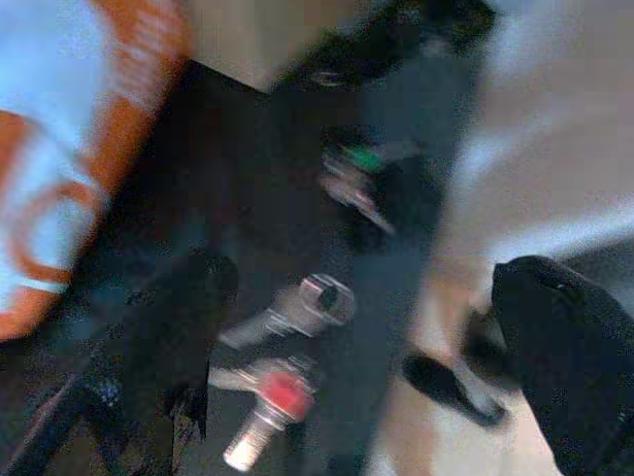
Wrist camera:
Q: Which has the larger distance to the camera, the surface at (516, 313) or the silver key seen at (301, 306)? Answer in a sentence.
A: My answer is the silver key seen at (301, 306).
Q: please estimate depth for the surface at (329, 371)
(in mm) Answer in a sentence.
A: Its depth is about 230mm.
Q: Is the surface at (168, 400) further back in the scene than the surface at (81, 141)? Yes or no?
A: no
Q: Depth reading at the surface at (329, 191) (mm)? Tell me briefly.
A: About 285mm from the camera.
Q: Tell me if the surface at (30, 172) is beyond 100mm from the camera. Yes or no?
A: yes
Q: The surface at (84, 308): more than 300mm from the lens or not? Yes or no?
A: no
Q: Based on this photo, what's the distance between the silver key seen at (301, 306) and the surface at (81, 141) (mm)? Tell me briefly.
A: Roughly 152mm in a straight line.
